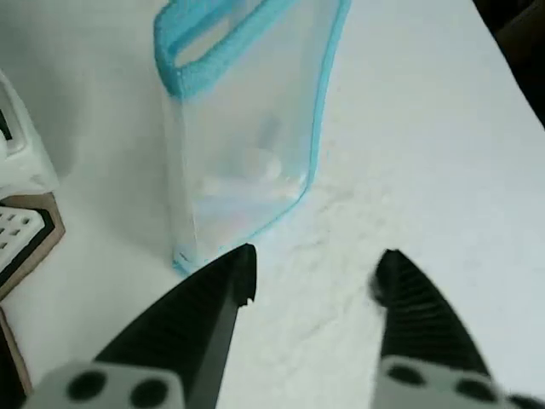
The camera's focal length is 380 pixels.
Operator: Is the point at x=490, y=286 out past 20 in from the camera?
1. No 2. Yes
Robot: 1
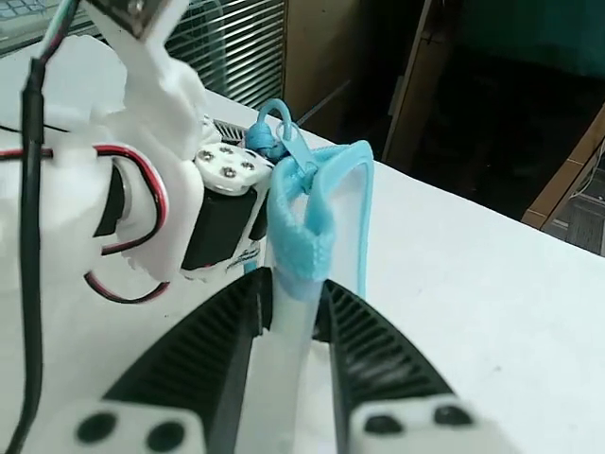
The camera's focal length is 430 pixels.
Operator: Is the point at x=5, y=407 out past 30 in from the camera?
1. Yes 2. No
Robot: 2
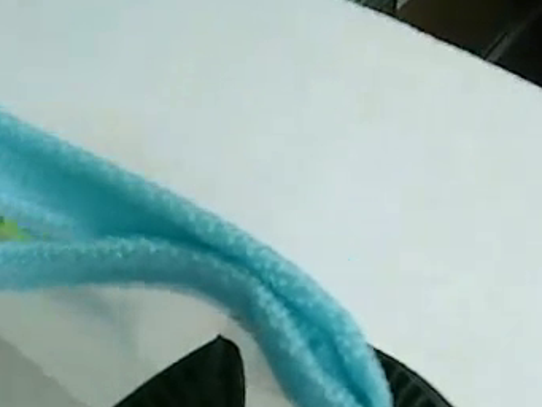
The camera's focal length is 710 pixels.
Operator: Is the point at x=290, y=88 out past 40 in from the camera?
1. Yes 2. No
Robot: 2
